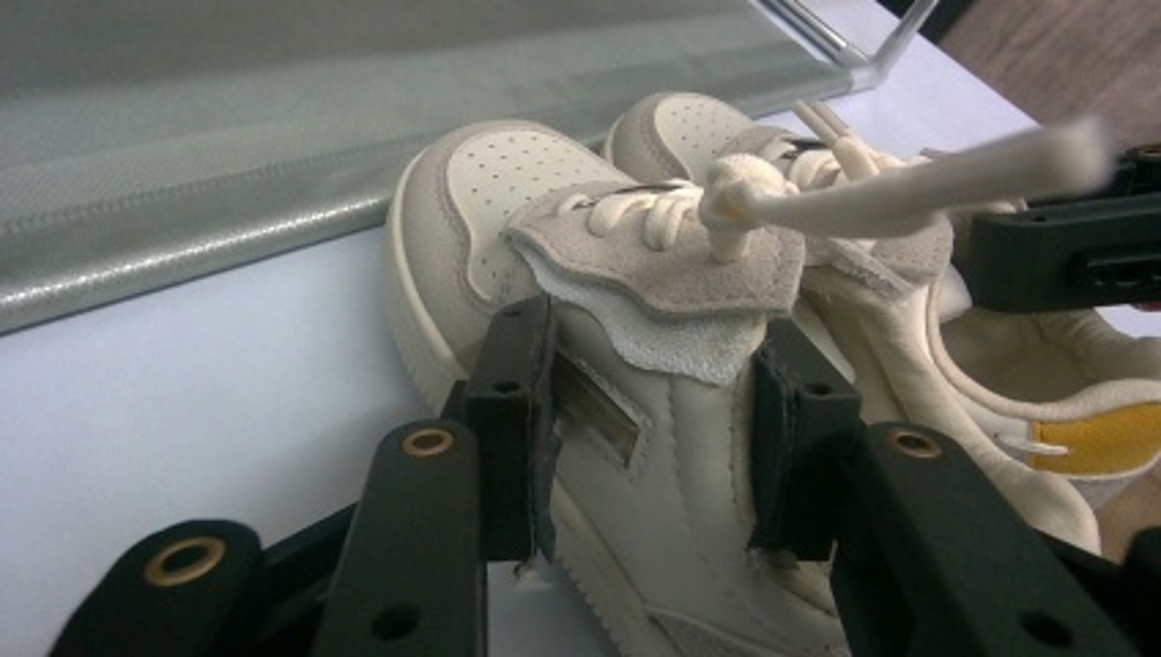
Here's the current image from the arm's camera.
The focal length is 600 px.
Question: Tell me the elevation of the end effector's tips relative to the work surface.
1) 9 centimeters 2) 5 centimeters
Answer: 2) 5 centimeters

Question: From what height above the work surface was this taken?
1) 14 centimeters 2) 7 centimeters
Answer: 1) 14 centimeters

